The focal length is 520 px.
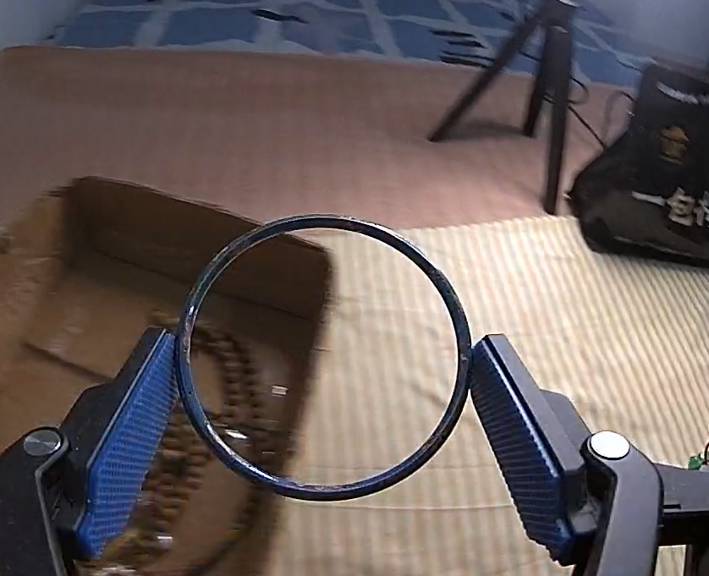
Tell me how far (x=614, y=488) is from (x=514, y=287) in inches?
11.56

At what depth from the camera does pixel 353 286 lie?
33.4 cm

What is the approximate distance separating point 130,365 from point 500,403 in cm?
7.5

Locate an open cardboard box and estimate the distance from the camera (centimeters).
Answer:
[151,214], 27.4 centimeters

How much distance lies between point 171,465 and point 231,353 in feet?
0.235

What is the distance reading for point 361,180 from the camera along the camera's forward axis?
0.407 metres

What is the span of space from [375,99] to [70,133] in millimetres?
292

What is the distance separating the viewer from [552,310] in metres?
0.344

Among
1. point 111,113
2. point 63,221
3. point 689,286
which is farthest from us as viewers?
point 111,113

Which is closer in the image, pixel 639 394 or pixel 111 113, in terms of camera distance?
pixel 639 394

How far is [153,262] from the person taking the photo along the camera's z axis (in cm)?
29.9

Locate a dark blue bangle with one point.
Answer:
(320, 224)

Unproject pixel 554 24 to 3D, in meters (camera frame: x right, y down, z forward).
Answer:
(0.161, -0.199, 0.349)

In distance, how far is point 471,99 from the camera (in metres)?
0.433

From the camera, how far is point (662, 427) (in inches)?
11.50

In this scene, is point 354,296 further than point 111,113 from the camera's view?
No

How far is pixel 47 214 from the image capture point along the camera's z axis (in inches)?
10.05

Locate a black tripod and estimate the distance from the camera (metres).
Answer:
[557, 41], 0.355 metres

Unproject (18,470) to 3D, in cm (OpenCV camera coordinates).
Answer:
(-5.1, 3.1, 6.6)

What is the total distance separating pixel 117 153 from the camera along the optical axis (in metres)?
0.381
